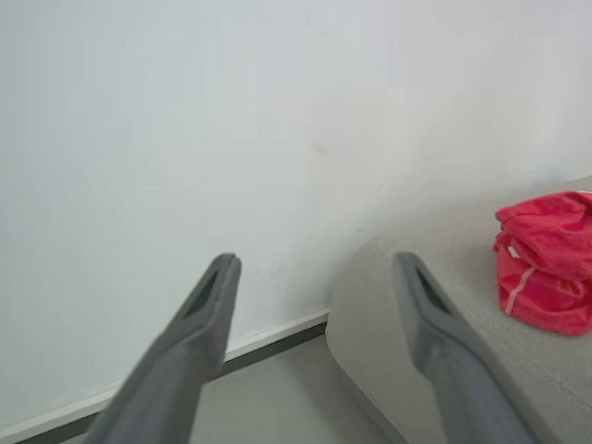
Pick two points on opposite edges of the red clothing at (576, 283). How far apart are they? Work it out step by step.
Physical size ≈ 16.1 cm
Opposite edges: (576, 192), (576, 334)
Apparent size = 334 - 192 = 142 px
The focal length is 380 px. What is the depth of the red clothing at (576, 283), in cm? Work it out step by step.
Depth = focal length * physical size / apparent size = 380 * 16.1 / 142 = 43.1 cm
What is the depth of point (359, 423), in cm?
67.5
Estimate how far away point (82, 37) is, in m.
0.372
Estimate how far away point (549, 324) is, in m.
0.419
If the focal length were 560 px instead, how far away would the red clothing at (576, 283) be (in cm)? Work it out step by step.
Depth = focal length * physical size / apparent size = 560 * 16.1 / 142 = 63.5 cm
